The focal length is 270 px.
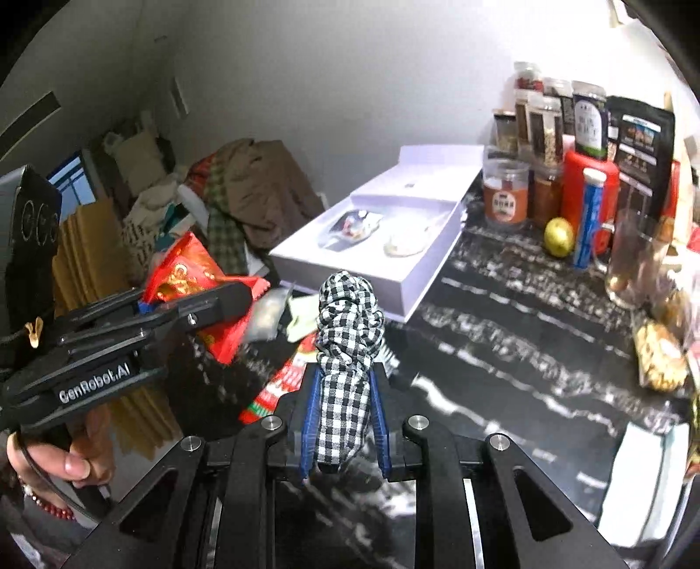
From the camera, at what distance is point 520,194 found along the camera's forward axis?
0.348 metres

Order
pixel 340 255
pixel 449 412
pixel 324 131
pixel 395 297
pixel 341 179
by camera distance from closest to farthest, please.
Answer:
pixel 449 412, pixel 395 297, pixel 340 255, pixel 324 131, pixel 341 179

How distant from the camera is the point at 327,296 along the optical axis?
133 mm

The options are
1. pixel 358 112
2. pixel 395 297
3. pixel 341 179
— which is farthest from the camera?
pixel 341 179

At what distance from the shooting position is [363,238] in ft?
1.476

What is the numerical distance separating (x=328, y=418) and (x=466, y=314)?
0.791 ft

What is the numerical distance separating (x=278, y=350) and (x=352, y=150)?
0.742 meters

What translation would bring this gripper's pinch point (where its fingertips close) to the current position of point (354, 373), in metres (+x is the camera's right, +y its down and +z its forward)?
(0.003, -0.006, -0.021)

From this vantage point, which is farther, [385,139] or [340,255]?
[385,139]

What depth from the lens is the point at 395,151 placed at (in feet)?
2.293

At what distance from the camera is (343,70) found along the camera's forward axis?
596 mm

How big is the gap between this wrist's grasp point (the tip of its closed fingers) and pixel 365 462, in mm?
118

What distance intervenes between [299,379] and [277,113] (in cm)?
107.8

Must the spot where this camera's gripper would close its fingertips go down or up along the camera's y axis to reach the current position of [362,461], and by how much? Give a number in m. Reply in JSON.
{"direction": "down", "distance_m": 0.098}

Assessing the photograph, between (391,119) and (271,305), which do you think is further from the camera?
(391,119)

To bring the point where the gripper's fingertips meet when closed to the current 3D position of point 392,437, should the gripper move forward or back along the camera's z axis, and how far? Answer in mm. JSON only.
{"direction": "back", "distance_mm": 55}

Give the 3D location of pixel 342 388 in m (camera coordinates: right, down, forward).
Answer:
(-0.001, 0.036, 0.103)

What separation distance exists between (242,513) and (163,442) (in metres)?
1.447

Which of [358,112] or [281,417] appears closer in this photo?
[281,417]

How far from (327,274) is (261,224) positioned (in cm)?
63.7

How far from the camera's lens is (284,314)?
367mm

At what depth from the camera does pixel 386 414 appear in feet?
0.276

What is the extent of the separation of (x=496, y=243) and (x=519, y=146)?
0.701 ft

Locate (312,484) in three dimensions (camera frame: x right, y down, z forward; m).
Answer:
(-0.028, 0.155, 0.185)

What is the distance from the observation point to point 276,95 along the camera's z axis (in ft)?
2.695

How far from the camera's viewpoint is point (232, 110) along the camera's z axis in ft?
3.475

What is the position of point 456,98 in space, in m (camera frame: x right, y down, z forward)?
(0.265, -0.479, 0.473)
